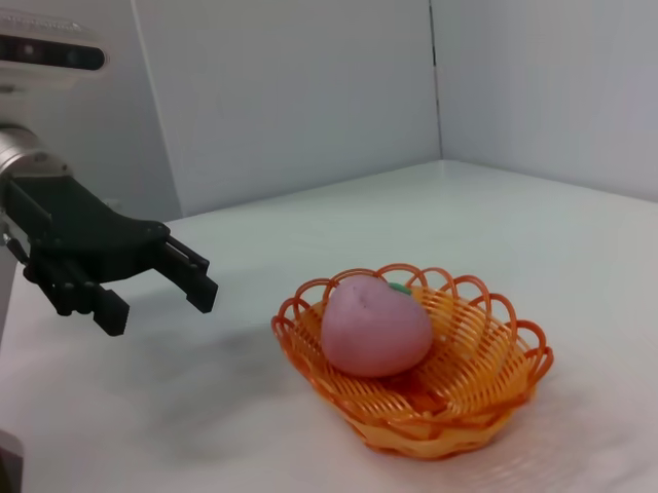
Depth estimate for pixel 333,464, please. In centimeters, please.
Depth: 30.0 centimeters.

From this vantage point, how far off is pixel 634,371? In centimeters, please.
34.0 centimeters or so.

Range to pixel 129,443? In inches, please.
I'd estimate 13.5 inches.

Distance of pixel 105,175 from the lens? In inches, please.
Roughly 45.7 inches.

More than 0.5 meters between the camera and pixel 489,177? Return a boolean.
true

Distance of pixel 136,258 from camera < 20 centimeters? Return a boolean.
false

